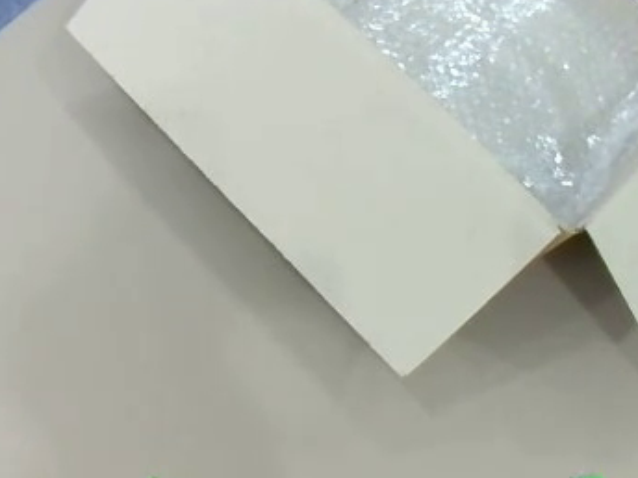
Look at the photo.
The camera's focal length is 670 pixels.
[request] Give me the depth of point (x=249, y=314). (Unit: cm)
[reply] 44.5 cm
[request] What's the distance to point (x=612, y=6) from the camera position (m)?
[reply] 0.496 m
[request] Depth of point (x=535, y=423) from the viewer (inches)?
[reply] 16.9 in
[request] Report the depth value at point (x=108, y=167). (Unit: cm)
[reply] 47.0 cm
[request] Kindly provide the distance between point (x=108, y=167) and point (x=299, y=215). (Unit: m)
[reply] 0.159 m
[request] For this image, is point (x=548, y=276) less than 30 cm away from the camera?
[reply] no
